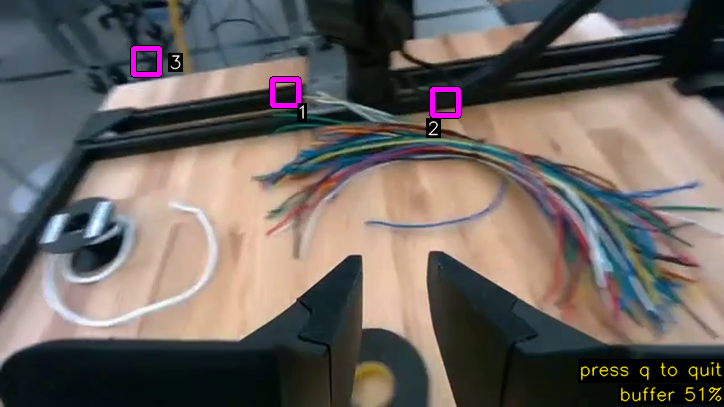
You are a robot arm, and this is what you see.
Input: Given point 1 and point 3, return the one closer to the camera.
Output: point 1
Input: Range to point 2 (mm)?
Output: 427
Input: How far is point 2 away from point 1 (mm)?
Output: 201
